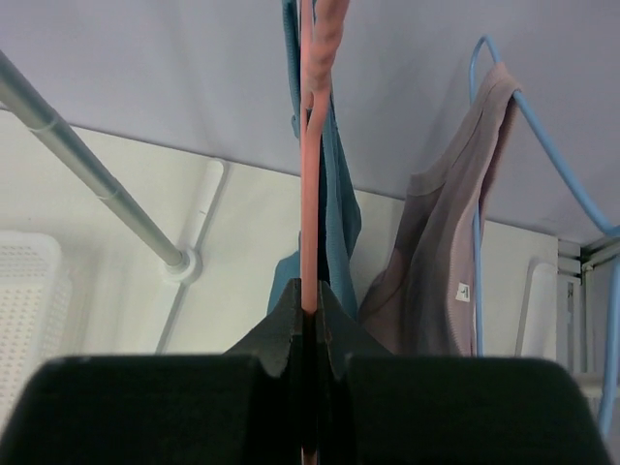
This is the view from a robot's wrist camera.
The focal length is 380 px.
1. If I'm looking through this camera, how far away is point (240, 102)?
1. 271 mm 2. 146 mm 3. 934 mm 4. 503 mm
4.
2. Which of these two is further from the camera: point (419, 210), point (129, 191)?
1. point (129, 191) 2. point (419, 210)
1.
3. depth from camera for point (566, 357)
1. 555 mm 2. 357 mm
1.
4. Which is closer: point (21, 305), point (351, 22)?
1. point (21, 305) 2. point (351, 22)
2.
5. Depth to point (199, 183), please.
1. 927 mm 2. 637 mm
2.
